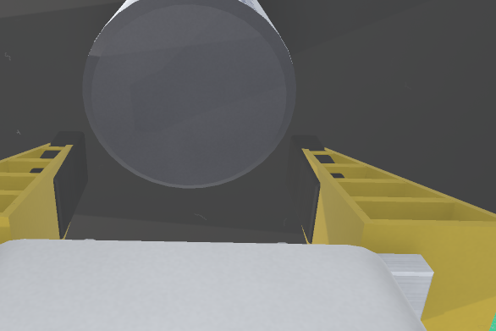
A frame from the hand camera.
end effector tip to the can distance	2.7 centimetres
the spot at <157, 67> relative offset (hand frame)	1.0 centimetres left, 2.6 centimetres up and 1.5 centimetres forward
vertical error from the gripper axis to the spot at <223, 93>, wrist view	1.7 centimetres up
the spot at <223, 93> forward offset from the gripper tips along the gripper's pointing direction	1.5 centimetres
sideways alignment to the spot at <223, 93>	1.2 centimetres right
